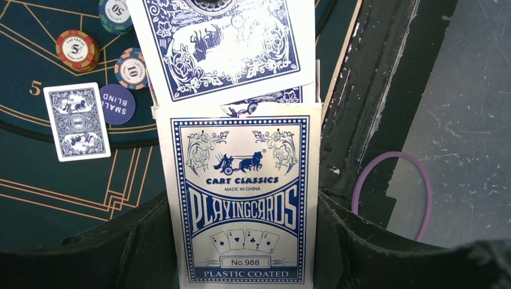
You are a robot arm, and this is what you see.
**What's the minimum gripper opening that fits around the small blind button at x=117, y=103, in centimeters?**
3.9

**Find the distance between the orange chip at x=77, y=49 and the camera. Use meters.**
0.278

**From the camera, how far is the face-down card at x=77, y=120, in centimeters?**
30.2

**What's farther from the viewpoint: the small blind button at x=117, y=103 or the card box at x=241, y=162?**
small blind button

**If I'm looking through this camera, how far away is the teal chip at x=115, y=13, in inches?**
10.8

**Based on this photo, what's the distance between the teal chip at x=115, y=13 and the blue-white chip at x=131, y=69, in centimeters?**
6.0

